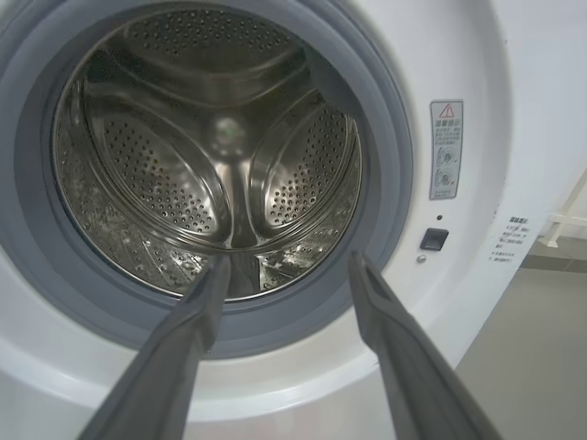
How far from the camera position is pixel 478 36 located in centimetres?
19.2

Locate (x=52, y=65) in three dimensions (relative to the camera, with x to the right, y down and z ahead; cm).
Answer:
(-15.1, -9.8, 17.7)

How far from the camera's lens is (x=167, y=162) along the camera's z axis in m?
0.54

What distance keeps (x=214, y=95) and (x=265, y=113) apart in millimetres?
86

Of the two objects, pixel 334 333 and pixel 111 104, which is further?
pixel 111 104

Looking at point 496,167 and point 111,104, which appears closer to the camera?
point 496,167

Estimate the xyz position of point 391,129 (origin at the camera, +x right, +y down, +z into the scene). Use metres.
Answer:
(0.072, -0.067, 0.219)

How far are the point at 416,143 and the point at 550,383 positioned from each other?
89.4cm

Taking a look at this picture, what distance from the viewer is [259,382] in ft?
1.13

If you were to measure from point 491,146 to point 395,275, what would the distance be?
0.458 feet

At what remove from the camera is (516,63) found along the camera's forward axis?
195mm

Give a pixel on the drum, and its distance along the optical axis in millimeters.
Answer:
[208,152], 548 millimeters

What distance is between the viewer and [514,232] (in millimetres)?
267

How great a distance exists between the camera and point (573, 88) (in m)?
0.21

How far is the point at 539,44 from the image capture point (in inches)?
7.53

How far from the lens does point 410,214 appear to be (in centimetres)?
26.6

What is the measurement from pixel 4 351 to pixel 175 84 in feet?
1.33
